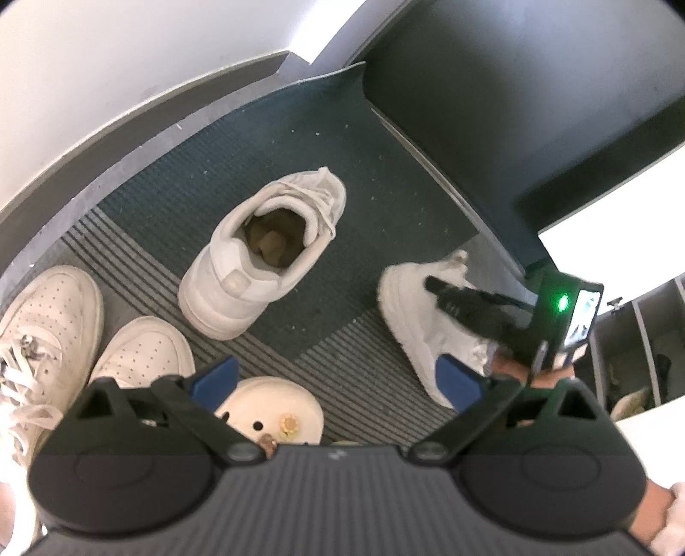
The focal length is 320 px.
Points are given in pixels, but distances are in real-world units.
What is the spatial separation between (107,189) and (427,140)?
799mm

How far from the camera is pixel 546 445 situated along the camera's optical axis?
0.052m

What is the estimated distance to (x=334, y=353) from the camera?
0.404 metres

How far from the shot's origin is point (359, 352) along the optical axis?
0.431 m

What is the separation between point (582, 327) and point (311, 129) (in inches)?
21.99

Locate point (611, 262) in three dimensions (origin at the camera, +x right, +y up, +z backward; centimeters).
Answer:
(75.8, 6.1, -65.1)

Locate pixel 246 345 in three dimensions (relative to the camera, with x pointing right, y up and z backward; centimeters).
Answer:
(-10.6, -6.8, -33.3)

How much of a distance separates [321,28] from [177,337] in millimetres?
647

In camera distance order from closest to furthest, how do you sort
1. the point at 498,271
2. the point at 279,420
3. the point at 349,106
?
the point at 279,420 < the point at 349,106 < the point at 498,271

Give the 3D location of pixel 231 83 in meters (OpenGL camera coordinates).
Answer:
(-0.196, 0.356, -0.453)

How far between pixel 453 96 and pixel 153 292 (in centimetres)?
81.5

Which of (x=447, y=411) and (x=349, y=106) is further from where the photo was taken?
(x=349, y=106)

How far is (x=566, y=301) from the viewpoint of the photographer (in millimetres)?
197

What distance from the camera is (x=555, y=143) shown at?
0.667m

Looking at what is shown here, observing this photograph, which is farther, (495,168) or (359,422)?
(495,168)

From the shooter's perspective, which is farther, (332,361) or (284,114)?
(284,114)

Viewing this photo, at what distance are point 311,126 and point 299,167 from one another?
0.137 metres

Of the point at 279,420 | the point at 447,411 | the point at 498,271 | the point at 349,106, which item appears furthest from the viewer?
the point at 498,271

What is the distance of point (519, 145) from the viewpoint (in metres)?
0.719

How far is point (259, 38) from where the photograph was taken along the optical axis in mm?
406

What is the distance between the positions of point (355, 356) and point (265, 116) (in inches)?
17.22

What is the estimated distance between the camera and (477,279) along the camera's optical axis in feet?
2.431

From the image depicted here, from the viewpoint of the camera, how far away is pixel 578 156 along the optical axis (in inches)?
25.93
